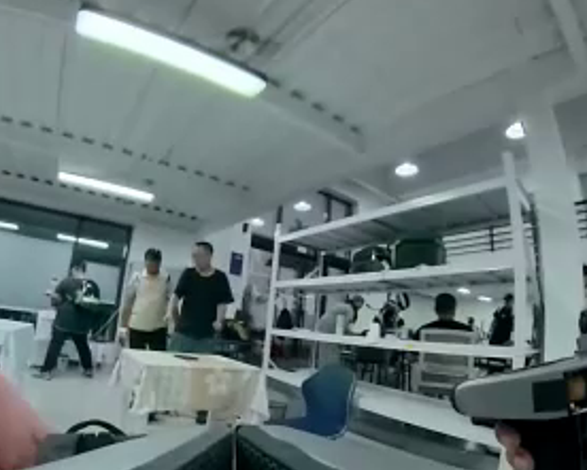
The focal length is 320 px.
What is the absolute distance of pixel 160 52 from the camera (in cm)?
165.6

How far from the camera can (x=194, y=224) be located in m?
5.494

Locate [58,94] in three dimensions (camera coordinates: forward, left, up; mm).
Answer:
(2408, 2113, 1384)

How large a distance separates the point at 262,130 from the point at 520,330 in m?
2.666

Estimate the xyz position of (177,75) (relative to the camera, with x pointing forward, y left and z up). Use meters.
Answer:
(2.363, 0.883, 1.307)

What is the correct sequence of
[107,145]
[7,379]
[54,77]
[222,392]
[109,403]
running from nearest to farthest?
1. [7,379]
2. [222,392]
3. [54,77]
4. [109,403]
5. [107,145]

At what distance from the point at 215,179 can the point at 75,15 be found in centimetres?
280.8

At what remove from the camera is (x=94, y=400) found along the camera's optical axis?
263.6 cm

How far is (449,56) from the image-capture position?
207.5 centimetres

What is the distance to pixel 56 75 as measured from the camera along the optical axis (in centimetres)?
216.9

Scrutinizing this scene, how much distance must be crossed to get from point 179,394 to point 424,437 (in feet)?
6.305

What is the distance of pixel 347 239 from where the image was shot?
285.6 centimetres

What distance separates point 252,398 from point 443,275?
1.424m

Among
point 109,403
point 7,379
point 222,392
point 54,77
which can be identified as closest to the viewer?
point 7,379

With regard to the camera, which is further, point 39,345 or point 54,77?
point 39,345

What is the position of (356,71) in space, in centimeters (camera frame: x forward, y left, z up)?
(231.9, -48.8, 121.2)

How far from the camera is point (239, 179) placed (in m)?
4.251

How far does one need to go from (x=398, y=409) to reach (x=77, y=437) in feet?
5.927

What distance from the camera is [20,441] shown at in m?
0.511

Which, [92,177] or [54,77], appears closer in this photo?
[54,77]

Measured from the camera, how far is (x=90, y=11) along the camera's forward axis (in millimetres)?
1306

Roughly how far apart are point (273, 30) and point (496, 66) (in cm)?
157.9

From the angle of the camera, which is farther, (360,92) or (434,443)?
(360,92)
